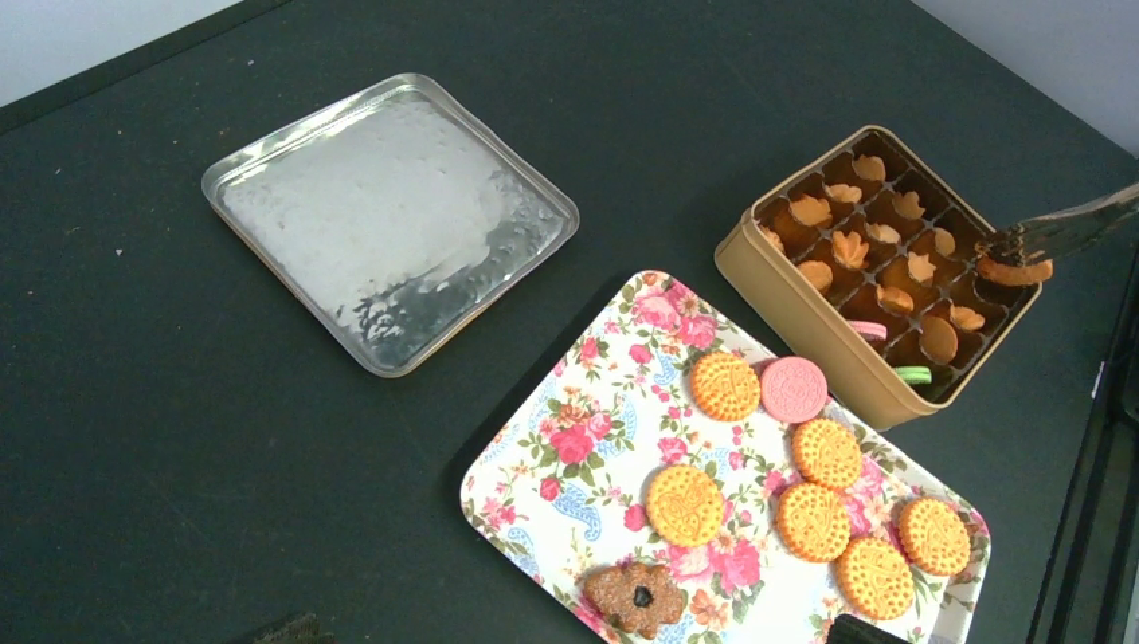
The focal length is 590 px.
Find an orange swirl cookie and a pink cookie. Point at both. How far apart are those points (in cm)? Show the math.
Orange swirl cookie: pixel (685, 499), depth ≈ 35.1 cm
Pink cookie: pixel (793, 381), depth ≈ 39.4 cm
Gap in the image plane ≈ 10.5 cm
Depth gap = 39.4 - 35.1 = 4.3 cm
Straight-line distance = √(gap in the image plane² + depth gap²) = √(10.5² + 4.3²) = 11.3 cm
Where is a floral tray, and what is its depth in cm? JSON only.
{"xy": [606, 423], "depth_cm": 36.7}
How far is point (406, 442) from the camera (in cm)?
33.8
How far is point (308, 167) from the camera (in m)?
0.396
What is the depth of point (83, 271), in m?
0.336
